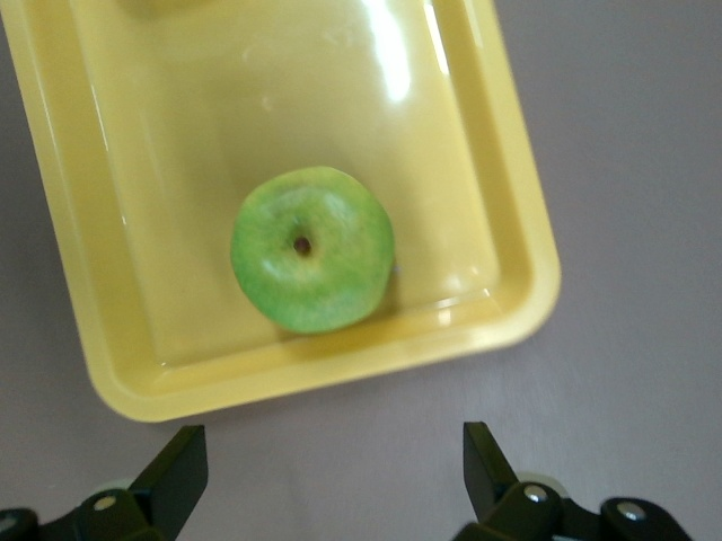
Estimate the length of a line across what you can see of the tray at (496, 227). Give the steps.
Real size ≈ 25.7 cm
Edges: (52, 217), (521, 114)
Apparent size = √((521 − 52)² + (217 − 114)²) = 480 px
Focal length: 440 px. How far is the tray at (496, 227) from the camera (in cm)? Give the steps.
Distance from the camera = focal length × real size ÷ apparent size = 440 × 25.7 ÷ 480 = 23.6 cm
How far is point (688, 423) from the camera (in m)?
0.24
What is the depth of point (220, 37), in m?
0.26
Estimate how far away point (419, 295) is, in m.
0.25
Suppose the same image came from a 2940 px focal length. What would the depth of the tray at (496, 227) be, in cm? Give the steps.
Distance from the camera = focal length × real size ÷ apparent size = 2940 × 25.7 ÷ 480 = 157.4 cm
